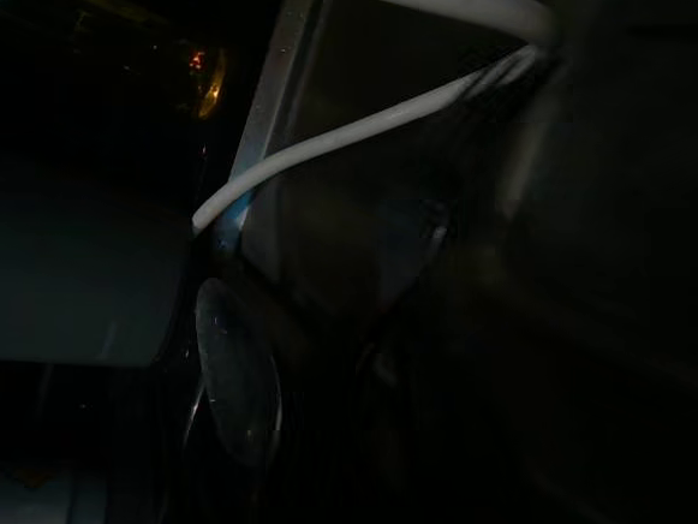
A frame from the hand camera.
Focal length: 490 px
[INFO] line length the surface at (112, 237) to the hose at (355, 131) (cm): 14.0
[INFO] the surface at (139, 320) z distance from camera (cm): 26.6
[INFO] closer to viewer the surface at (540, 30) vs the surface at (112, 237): surface at (540, 30)
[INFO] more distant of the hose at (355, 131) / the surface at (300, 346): hose at (355, 131)
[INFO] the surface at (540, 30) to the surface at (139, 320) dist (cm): 23.2
